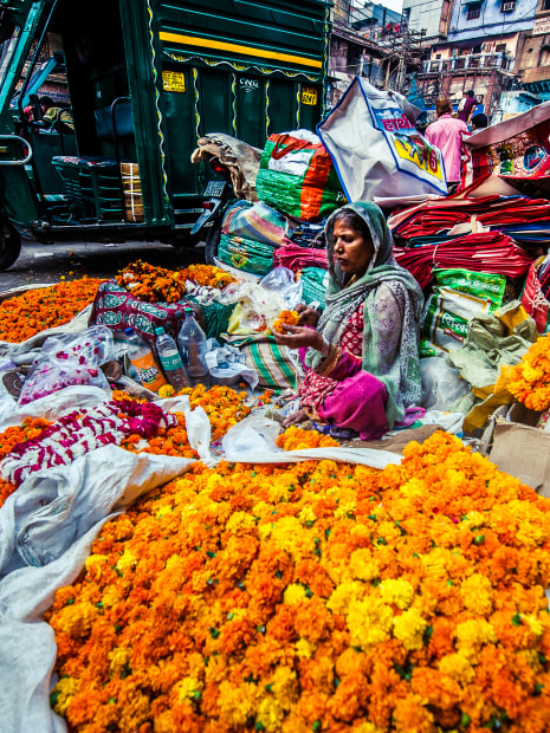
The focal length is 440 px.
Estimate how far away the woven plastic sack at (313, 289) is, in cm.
408.6
